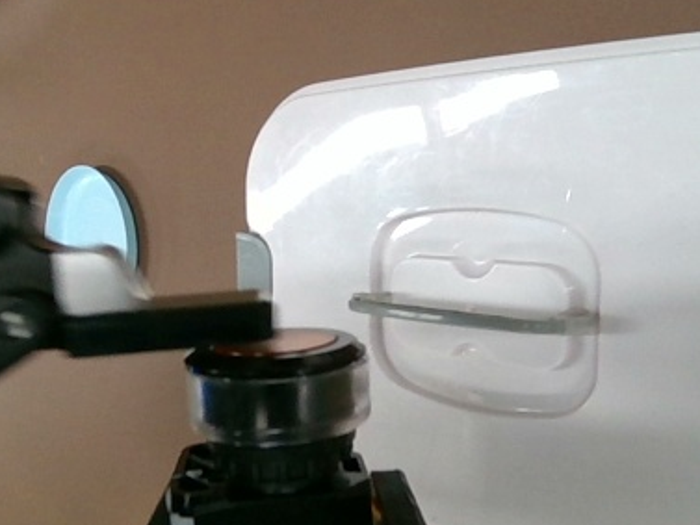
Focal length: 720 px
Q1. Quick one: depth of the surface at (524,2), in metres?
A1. about 0.473 m

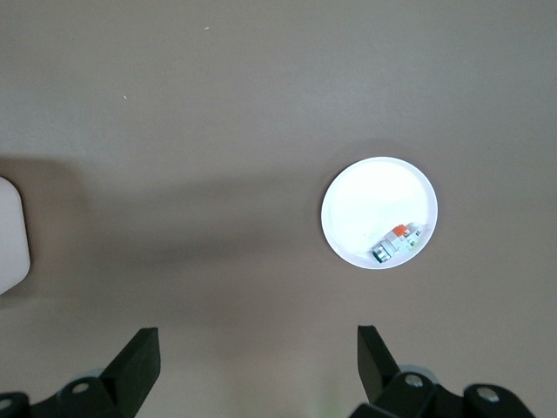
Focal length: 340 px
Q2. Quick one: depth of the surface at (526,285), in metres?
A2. about 0.570 m

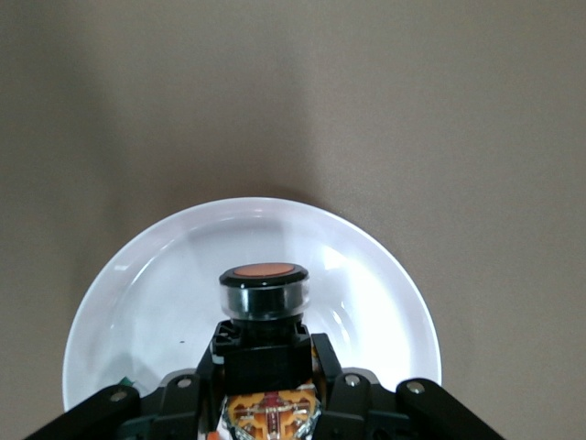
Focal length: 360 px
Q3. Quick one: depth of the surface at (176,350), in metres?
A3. about 0.184 m

